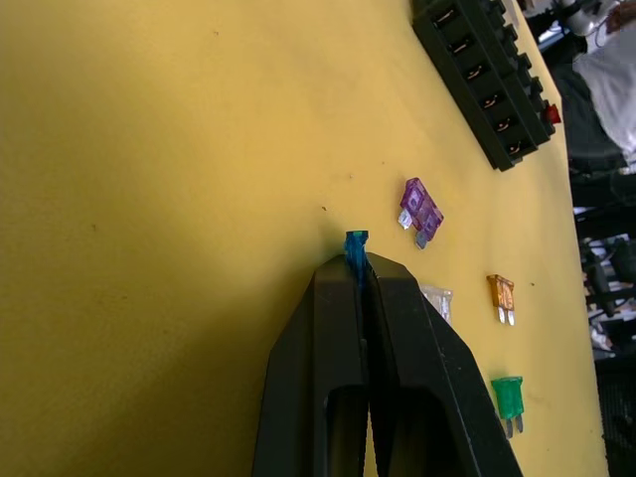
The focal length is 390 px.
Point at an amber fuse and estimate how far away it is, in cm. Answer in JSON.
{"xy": [502, 296], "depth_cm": 16.7}
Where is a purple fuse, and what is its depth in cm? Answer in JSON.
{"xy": [419, 209], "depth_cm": 13.4}
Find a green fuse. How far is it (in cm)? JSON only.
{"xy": [507, 398], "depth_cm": 14.1}
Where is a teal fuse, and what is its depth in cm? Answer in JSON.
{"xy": [355, 245], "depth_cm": 9.3}
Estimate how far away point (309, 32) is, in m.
0.121
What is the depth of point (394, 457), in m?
0.063
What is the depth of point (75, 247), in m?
0.060
